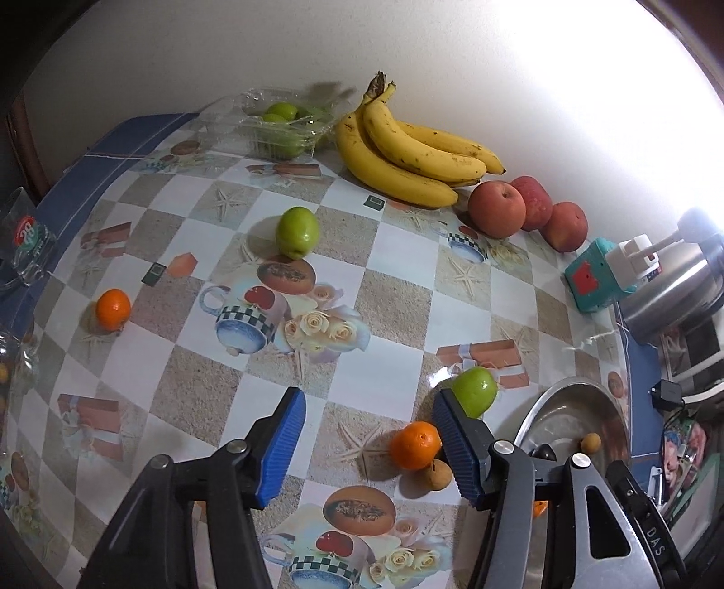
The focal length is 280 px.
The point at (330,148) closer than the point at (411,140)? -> Nope.
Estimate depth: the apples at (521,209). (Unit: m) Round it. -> 0.28 meters.
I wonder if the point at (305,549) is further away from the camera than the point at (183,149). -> Nope.
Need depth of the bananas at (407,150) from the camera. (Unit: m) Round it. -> 0.26 meters.
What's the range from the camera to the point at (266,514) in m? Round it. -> 0.15 meters.
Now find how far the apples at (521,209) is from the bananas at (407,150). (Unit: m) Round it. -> 0.15 meters.
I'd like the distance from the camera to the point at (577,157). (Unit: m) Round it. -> 0.29 meters.
